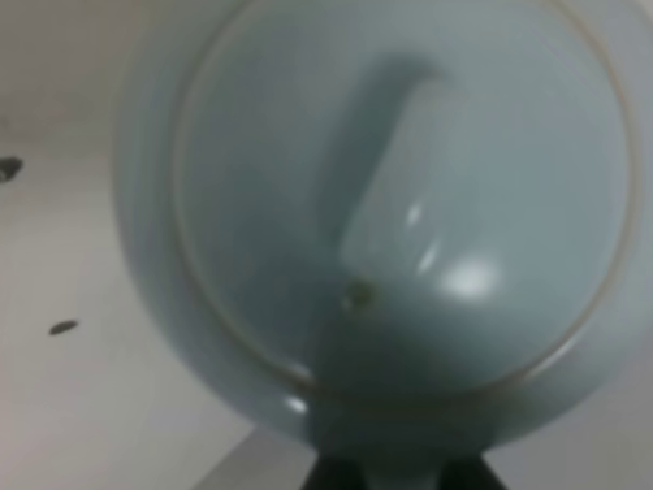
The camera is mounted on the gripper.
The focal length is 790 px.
[request] nearer the camera? pixel (50, 488) or pixel (82, 78)
[reply] pixel (82, 78)
[request] Checking: how far is pixel (77, 334) from my camera right now? (Unit: inches)
[reply] about 12.4 inches
[request] What's the depth of pixel (72, 202) in this frame? (Unit: inches)
[reply] about 10.0 inches
